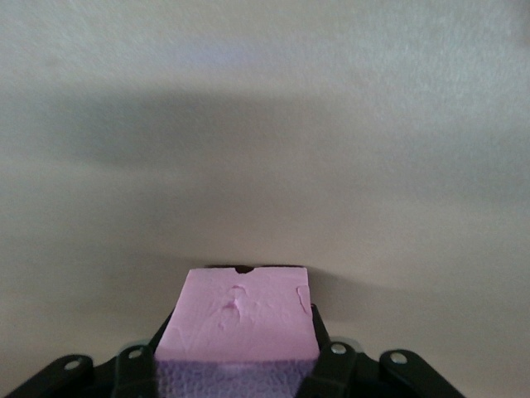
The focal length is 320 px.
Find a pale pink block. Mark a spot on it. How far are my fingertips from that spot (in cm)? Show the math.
Where the fingertips would meet: at (245, 317), depth ~ 16.4 cm
Pale pink block: at (233, 317), depth ~ 12.9 cm
Forward = object depth - fingertip depth = 12.9 - 16.4 = -3.5 cm
Right of the fingertips ~ -0.3 cm
Down from the fingertips ~ -1.3 cm
Straight-line distance = sqrt(forward**2 + right**2 + down**2) = sqrt((-3.5)**2 + (-0.3)**2 + (-1.3)**2) = 3.7 cm
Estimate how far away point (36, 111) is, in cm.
15.3
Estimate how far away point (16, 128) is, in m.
0.157
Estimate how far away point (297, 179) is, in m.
0.152
